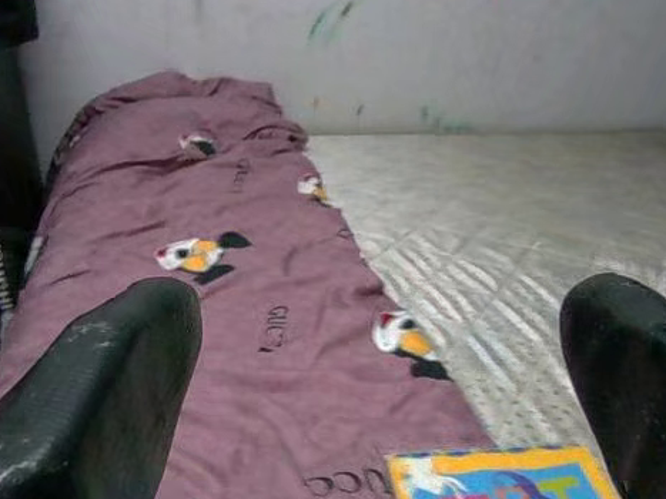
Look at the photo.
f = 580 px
What depth would a depth sensor at the camera report for the spot at pixel (429, 331), in centimeters? Roughly is fine. -> approximately 69 cm
Estimate the distance between the camera and the spot at pixel (234, 156). Report lengths in centimeters. Roughly is fine. -> approximately 114 cm
Give the pixel coordinates of a purple blanket. Don't guess: give 'can't see it' if it isn't shown. -> (214, 361)
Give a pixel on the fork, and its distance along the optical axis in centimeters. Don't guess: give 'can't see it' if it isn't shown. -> can't see it
